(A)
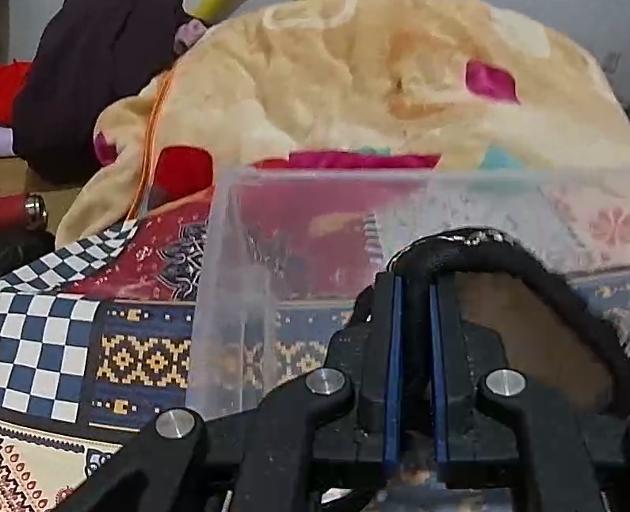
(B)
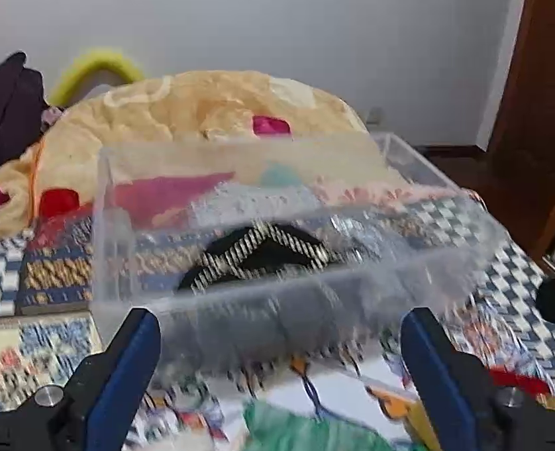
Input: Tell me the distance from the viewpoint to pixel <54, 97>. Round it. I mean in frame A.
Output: 63 cm.
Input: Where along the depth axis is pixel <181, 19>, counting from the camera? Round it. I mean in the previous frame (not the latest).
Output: That's 76 cm.
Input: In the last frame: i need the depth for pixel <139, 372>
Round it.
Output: I'd estimate 10 cm.
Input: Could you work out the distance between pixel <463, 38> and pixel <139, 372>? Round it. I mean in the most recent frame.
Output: That's roughly 230 cm.
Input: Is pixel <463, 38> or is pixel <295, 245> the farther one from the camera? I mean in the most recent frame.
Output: Pixel <463, 38> is more distant.
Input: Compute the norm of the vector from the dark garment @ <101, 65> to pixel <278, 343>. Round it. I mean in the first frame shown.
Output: Somewhere around 59 cm.
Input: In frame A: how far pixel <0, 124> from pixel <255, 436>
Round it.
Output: Just about 97 cm.
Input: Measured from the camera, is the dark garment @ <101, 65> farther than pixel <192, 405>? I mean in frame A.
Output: yes
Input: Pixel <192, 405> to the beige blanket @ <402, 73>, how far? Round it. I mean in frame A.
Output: Best guess: 60 cm.
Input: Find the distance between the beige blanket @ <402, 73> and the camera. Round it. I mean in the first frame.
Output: Approximately 63 cm.
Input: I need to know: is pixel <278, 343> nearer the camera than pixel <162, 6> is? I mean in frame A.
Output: yes
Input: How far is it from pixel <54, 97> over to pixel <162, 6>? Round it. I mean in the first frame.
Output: Around 24 cm.
